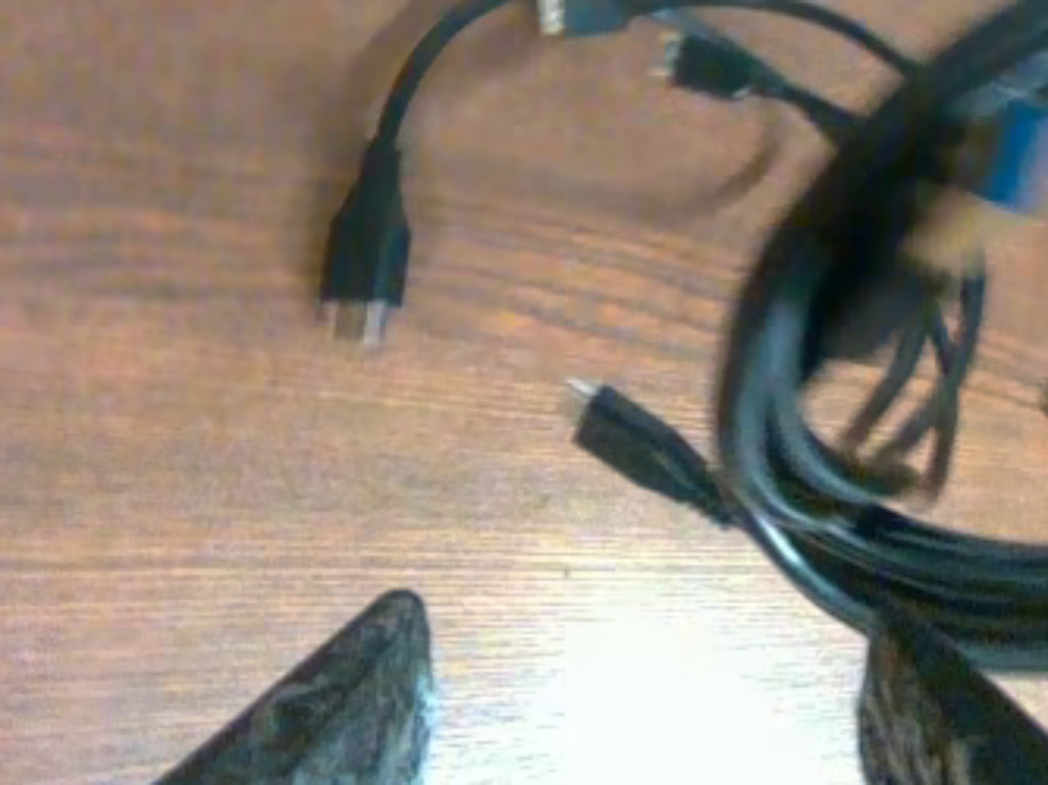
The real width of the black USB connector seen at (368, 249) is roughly 2.1 cm.
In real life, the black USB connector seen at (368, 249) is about 5.3 cm long.
